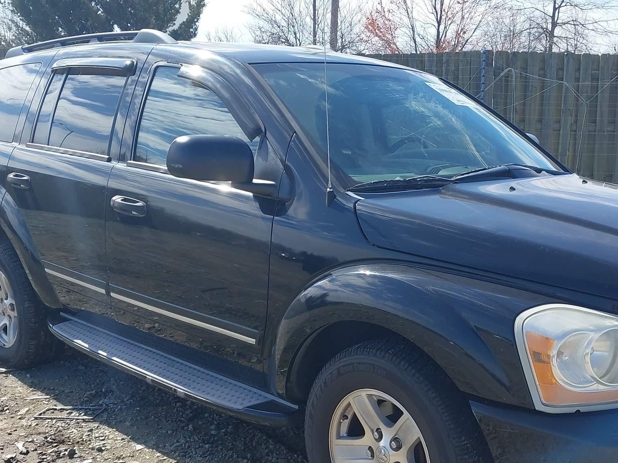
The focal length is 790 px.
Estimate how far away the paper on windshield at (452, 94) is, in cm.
447.3
